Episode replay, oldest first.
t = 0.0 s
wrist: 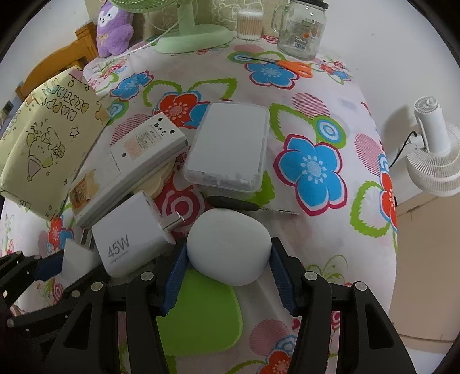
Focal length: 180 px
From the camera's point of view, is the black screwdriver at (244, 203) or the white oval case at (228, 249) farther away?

The black screwdriver

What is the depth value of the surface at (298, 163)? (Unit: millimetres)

About 157 millimetres

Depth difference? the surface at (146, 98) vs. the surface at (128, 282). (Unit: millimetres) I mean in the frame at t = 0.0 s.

About 76 millimetres

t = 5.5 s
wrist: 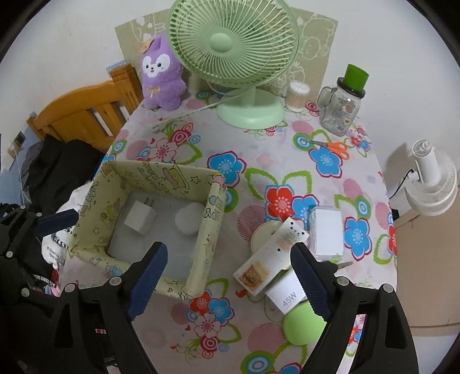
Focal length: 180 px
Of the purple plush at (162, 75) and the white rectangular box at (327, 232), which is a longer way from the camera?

The purple plush

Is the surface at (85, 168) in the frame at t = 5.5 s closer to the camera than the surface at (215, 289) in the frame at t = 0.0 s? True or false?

False

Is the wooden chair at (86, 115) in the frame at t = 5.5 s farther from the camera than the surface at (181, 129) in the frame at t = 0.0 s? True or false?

True

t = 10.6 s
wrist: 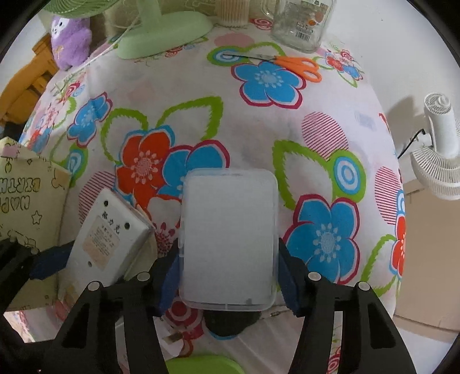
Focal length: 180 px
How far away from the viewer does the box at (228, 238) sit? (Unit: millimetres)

About 96 millimetres

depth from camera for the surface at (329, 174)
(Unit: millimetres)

About 135 millimetres

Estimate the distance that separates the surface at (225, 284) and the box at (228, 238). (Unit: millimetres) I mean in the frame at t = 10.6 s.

About 26 millimetres

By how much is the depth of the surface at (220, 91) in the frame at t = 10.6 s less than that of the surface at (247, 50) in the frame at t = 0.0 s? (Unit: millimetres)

93 millimetres

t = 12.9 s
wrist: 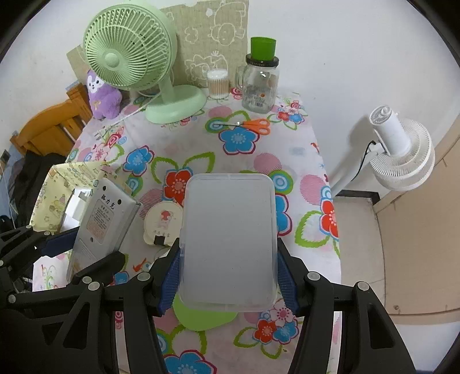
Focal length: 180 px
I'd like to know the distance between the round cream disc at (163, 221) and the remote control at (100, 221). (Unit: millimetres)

About 158 millimetres

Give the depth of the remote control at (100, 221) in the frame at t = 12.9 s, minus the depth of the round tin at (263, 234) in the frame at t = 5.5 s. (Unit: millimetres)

-151 millimetres

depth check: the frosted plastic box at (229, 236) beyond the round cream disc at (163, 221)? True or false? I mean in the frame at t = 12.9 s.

False

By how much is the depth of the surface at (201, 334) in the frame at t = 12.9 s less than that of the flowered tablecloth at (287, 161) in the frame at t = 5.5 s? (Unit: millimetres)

140 millimetres

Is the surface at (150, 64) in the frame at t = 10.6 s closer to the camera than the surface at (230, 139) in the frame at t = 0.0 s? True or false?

False

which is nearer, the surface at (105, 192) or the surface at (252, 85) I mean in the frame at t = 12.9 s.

The surface at (105, 192)

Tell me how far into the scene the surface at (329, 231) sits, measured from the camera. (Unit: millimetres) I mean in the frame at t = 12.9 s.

About 263 millimetres

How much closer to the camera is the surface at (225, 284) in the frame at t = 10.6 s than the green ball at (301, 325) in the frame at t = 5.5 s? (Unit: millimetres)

111 millimetres

